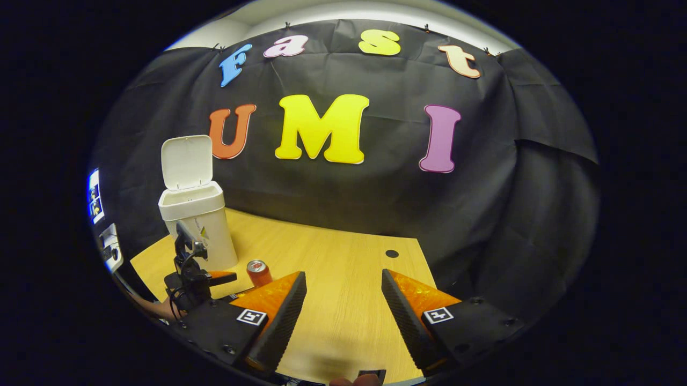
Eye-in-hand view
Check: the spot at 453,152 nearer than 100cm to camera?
Yep
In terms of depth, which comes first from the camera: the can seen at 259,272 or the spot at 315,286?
The can seen at 259,272
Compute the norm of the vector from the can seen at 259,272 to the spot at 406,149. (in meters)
0.650m
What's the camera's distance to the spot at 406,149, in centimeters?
58.9cm
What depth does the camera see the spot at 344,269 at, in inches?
21.3in
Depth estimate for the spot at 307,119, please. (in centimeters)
59.3cm
